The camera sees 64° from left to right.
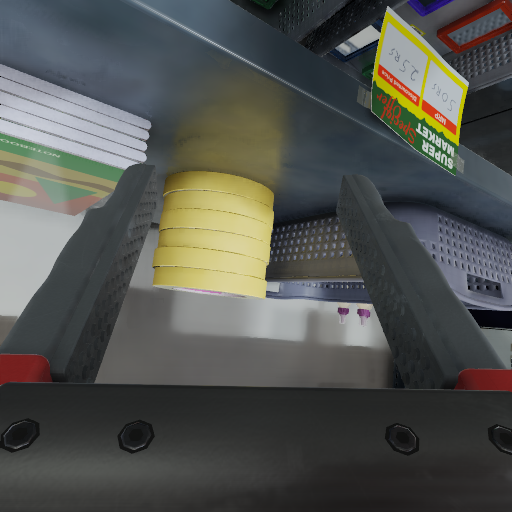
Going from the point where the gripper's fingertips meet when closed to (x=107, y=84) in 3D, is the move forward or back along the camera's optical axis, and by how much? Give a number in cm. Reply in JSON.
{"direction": "forward", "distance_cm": 8.9}

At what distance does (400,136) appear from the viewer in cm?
28.8

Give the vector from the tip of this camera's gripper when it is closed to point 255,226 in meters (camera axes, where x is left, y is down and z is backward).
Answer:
(-0.002, -0.002, -0.234)

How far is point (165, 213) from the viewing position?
408 mm

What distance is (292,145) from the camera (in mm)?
312

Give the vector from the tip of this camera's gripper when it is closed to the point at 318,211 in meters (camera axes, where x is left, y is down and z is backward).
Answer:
(-0.076, -0.025, -0.319)

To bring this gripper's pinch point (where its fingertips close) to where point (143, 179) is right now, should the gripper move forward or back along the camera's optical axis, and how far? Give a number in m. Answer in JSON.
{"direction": "back", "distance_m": 0.019}

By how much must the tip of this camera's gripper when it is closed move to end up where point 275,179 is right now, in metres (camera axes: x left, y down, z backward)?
(-0.021, -0.046, -0.226)

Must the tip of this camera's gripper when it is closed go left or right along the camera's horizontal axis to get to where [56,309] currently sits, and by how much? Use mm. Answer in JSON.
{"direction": "left", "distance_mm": 40}

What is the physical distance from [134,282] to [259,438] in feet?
2.094

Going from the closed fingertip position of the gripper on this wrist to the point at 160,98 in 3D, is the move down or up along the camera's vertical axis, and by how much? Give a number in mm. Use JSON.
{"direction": "up", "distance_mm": 74}

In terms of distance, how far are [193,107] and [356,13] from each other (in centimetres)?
50.5

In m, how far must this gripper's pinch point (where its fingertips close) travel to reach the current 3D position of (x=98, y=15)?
0.115

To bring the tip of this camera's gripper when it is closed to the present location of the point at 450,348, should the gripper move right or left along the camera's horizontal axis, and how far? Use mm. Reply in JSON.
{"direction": "right", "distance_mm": 44}

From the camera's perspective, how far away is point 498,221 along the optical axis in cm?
44.2

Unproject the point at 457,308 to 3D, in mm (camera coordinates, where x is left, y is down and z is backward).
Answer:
(-48, 13, -98)

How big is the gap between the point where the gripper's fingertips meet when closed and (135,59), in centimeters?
11.8

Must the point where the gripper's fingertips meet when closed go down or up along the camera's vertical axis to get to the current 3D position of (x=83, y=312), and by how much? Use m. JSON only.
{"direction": "down", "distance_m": 0.039}

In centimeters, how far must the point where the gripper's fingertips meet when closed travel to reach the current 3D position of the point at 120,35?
11.3

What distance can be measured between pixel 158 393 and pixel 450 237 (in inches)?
15.76
